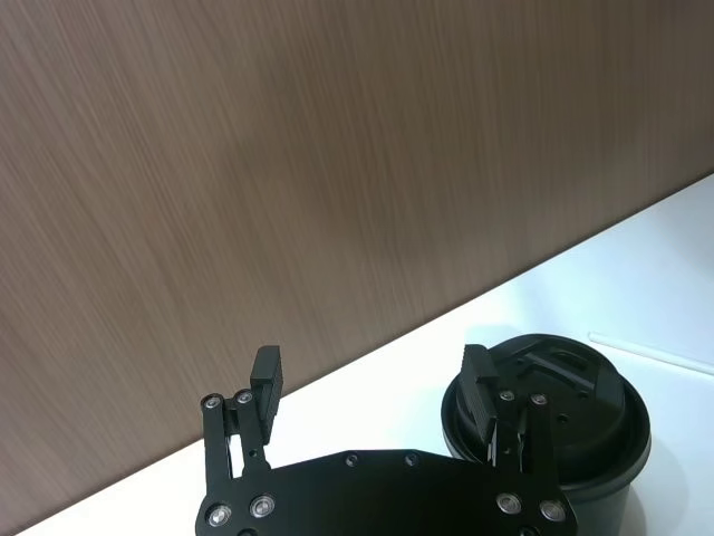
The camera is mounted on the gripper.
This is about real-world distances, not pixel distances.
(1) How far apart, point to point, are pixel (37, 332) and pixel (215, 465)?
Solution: 25.7 cm
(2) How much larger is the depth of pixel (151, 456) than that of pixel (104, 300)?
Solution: 5.2 cm
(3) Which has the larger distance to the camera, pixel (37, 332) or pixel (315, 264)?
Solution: pixel (315, 264)
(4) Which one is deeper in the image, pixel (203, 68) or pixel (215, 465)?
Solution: pixel (203, 68)
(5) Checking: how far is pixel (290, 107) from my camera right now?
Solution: 34.0 cm
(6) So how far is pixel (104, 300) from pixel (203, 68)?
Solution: 18.4 cm
